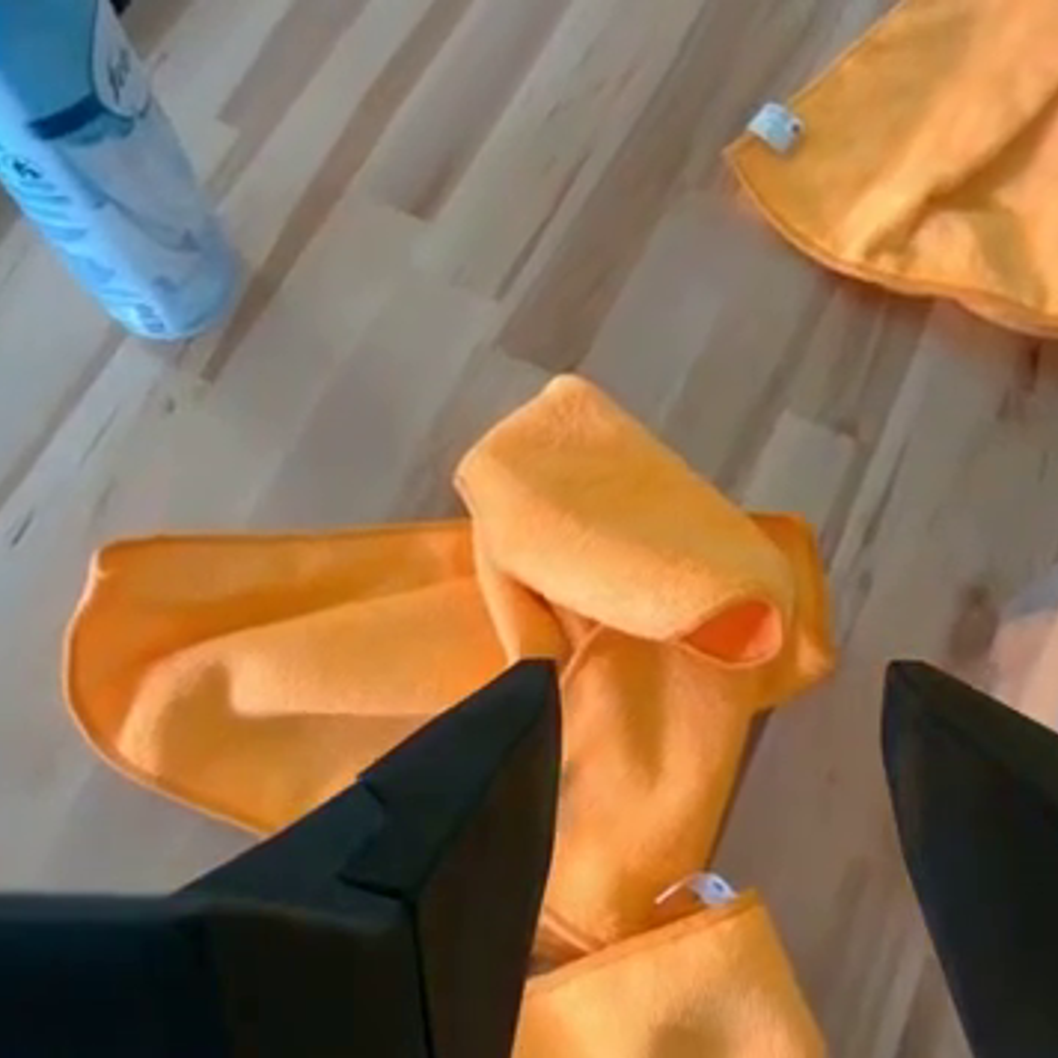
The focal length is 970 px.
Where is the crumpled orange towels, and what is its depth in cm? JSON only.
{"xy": [578, 643], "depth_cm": 35.3}
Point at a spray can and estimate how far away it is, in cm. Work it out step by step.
Position in the image: (63, 156)
Endpoints: (3, 186), (143, 66)
Apparent size = √((143 − 3)² + (186 − 66)²) = 184 px
Actual size ≈ 5.9 cm
Distance from the camera = focal length × actual size / apparent size = 970 × 5.9 / 184 = 31.1 cm
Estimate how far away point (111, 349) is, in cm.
40.3
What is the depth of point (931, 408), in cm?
43.0
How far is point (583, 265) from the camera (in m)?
0.435
